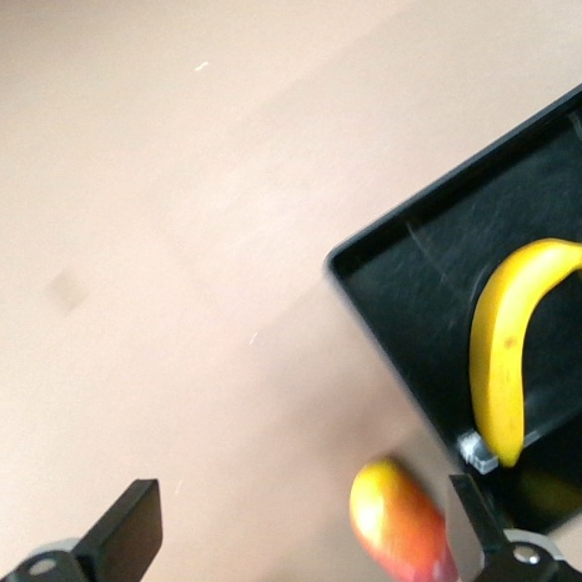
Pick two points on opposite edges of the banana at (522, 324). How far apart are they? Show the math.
Actual size ≈ 16.7 cm
Endpoints: (477, 426), (560, 240)
Apparent size = √((560 − 477)² + (426 − 240)²) = 204 px
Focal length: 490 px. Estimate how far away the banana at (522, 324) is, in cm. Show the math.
Depth = focal length × actual size / apparent size = 490 × 16.7 / 204 = 40.1 cm
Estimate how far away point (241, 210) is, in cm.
39.9
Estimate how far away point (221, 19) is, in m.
0.386
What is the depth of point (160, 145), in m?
0.393
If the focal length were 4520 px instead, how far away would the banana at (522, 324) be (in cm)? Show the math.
Depth = focal length × actual size / apparent size = 4520 × 16.7 / 204 = 370.0 cm
